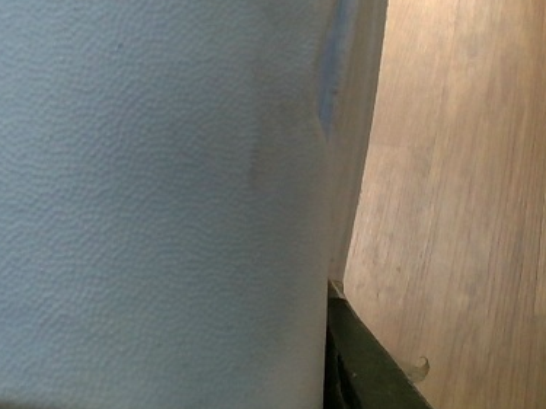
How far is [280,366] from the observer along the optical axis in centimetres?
6.9

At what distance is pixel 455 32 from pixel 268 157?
0.64 m

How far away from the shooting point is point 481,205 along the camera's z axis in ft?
1.76

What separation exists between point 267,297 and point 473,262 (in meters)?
0.48

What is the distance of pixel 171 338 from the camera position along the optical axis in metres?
0.06

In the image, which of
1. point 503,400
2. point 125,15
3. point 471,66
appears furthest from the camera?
point 471,66

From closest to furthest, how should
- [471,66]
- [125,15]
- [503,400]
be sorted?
1. [125,15]
2. [503,400]
3. [471,66]

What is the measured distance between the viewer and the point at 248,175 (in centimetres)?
6.2

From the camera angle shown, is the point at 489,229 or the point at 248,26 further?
the point at 489,229

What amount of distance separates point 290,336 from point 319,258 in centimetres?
1.0

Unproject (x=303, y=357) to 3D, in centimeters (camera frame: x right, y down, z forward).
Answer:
(0.4, 1.9, 7.2)

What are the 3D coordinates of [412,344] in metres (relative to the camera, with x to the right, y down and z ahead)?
(0.114, 0.114, 0.488)

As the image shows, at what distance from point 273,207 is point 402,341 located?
453 millimetres

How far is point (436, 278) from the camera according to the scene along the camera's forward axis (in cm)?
51.2

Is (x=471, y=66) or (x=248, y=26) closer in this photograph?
(x=248, y=26)

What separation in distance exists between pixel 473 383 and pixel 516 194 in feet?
0.58

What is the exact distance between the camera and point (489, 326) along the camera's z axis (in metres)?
0.48

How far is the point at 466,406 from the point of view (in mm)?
460

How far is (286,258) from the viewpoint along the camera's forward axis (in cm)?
6.7

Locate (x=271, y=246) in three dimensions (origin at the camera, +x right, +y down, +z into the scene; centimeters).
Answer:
(0.0, 0.5, 6.6)

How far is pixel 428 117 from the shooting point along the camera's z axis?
59.3cm

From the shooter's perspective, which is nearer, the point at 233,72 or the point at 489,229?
the point at 233,72
